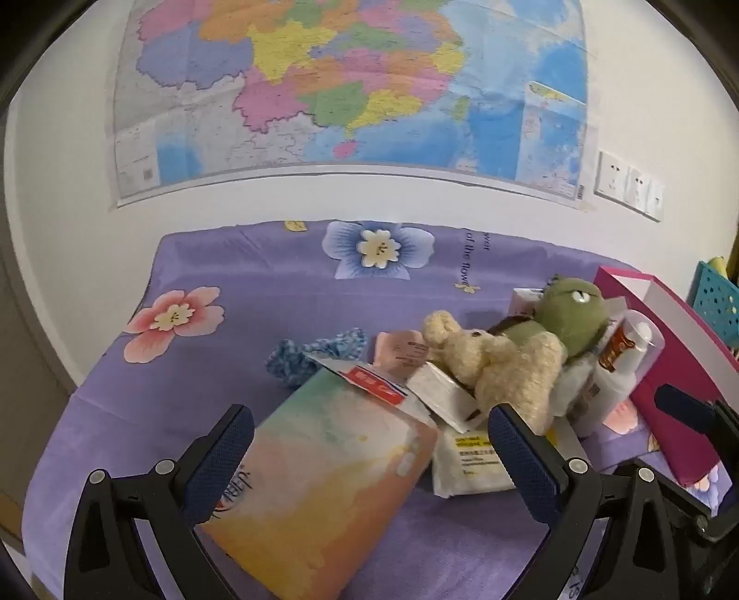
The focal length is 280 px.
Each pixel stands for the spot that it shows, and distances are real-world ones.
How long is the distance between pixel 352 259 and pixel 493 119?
32.3 cm

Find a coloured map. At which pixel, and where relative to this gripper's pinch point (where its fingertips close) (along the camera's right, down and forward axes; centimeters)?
(350, 83), offset (-3.0, -38.6, 17.1)

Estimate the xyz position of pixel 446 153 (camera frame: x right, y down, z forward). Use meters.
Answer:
(0.114, -0.260, 0.362)

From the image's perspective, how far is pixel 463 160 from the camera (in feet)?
1.21

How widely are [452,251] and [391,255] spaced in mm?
96

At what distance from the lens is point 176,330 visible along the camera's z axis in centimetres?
28.8

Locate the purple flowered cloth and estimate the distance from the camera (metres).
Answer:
[194, 369], 0.244 metres

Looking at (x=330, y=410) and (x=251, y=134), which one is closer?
(x=330, y=410)

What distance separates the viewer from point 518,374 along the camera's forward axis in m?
0.14

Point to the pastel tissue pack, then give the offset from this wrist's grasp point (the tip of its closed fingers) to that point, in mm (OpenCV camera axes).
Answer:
(319, 476), offset (-25, 38, -8)

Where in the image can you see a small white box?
(444, 393)

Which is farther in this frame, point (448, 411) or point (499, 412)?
point (448, 411)

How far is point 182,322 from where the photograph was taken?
0.30 meters

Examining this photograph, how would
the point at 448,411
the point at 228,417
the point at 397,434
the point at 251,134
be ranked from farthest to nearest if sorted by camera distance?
the point at 251,134 → the point at 448,411 → the point at 397,434 → the point at 228,417

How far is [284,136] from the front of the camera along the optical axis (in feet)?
1.15

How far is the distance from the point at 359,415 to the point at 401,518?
78 mm

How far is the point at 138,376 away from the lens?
22.3 cm

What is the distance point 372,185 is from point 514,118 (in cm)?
26.2

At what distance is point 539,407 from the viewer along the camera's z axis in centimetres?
13.4

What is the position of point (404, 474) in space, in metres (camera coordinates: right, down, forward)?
(0.017, 0.076, 0.130)

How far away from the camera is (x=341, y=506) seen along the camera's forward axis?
0.367 ft
